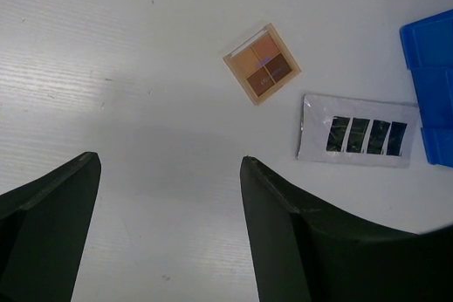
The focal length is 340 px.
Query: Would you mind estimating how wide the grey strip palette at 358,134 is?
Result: 80 mm
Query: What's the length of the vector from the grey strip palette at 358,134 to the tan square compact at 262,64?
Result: 158 mm
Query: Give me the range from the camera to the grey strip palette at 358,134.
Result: 429 mm
